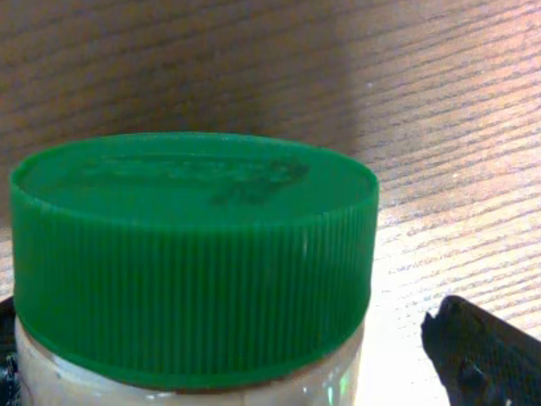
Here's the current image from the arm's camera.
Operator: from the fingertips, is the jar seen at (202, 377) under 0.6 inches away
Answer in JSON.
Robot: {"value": false}
